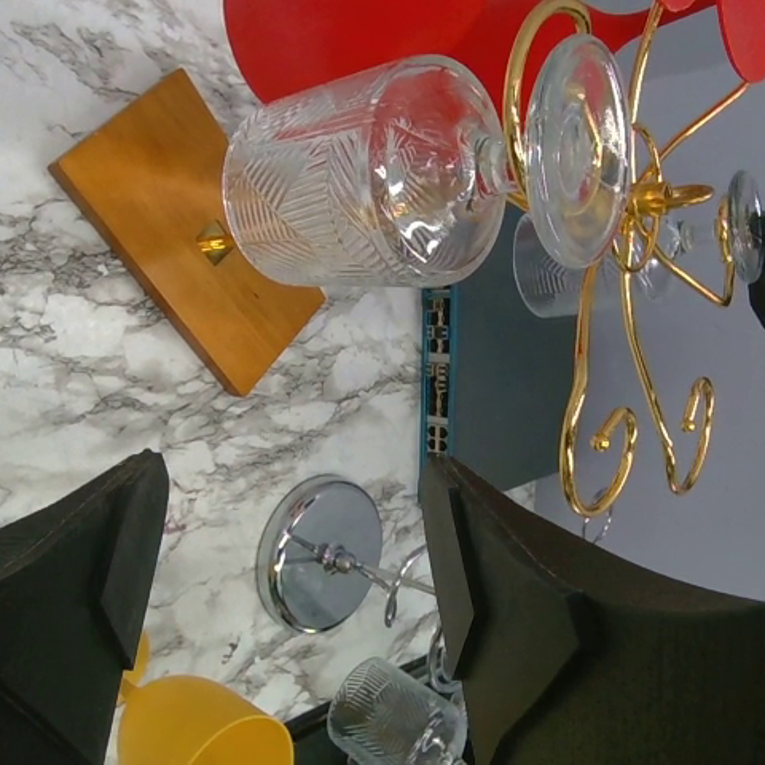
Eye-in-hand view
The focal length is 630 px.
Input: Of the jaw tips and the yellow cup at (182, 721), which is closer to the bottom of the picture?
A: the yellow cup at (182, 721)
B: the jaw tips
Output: A
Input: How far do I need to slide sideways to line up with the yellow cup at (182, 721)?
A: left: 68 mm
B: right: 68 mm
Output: A
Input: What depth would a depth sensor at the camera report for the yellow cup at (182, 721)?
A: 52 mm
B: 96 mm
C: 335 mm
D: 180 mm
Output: C
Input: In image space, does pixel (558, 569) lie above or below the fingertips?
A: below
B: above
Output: A
